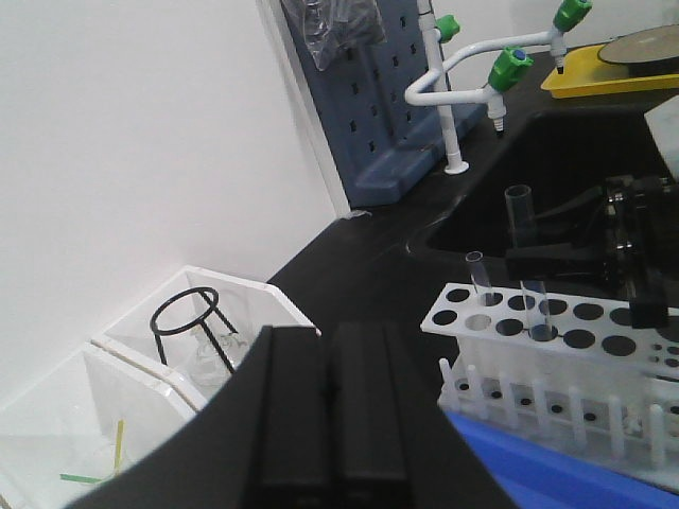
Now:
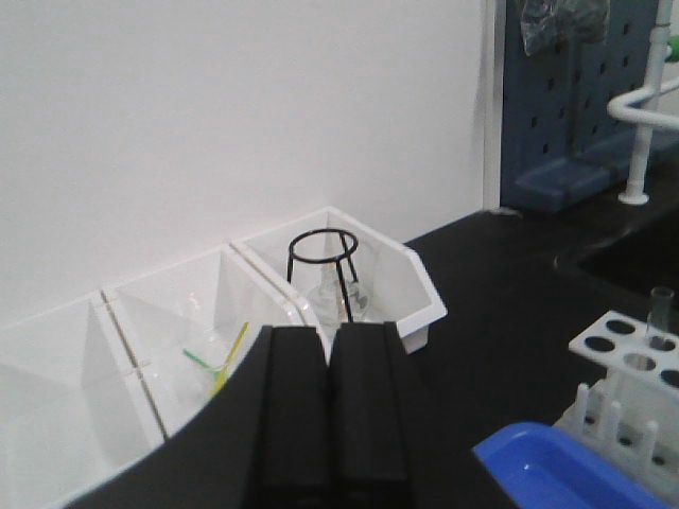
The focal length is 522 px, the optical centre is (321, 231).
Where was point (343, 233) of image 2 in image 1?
[202, 290]
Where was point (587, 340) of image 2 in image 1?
[434, 317]
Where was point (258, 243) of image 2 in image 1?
[120, 330]
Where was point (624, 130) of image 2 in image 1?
[432, 110]
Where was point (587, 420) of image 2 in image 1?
[462, 388]
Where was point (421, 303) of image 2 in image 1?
hidden
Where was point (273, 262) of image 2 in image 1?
[140, 344]
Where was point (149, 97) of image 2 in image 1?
out of view
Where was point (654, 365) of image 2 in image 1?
[490, 320]
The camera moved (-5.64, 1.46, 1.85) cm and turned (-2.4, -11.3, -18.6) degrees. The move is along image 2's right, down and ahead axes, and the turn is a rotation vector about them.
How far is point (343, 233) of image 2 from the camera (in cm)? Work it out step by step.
Same point in image 1: (202, 290)
Lens distortion: small
Without the rotation = (202, 290) rotated by (2.4, 11.3, 18.6) degrees = (297, 243)
Parallax in x = 297 - 343 = -46 px
Pixels from centre = 297 - 321 = -24 px
Depth = (focal length * move right - pixels from centre * move ahead) / parallax = (522 * (-5.64) - (-24) * 1.85) / (-46) = (-2944.08 - (-44.4)) / (-46) = -2899.68 / (-46) = 63.0 cm
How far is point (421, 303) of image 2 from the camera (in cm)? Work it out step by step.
Same point in image 1: hidden, so can't triangulate
Depth by eye ~ 60.0 cm
